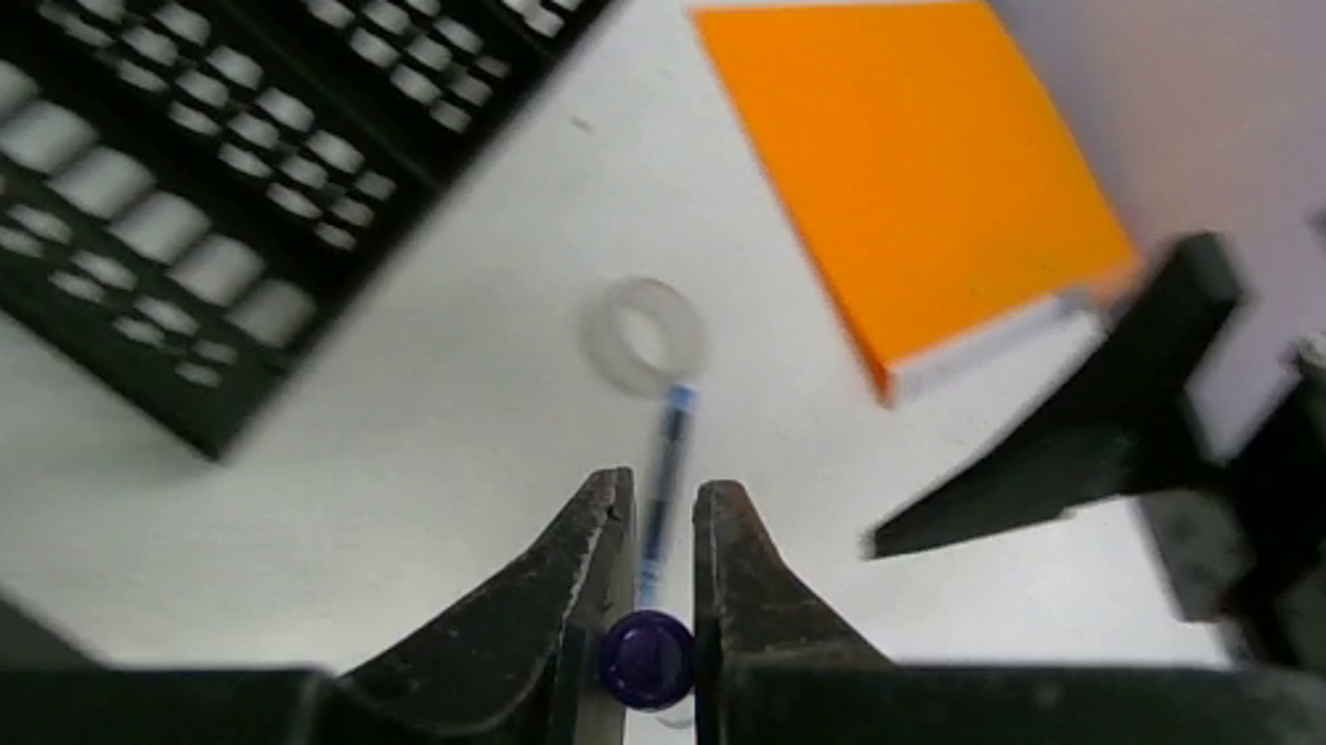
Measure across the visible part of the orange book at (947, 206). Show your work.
Physical size ≈ 24.3 cm
Opposite edges: (844, 5), (1015, 337)
Size in the image = √((1015 - 844)² + (337 - 5)²) = 373 px
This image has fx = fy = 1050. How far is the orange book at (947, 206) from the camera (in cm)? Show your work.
Depth = focal length · physical size / size in the image = 1050 · 24.3 / 373 = 68.4 cm
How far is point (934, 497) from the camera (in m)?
0.278
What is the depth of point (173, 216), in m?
0.375
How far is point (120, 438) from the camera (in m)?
0.341
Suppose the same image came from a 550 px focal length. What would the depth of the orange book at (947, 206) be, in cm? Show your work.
Depth = focal length · physical size / size in the image = 550 · 24.3 / 373 = 35.8 cm
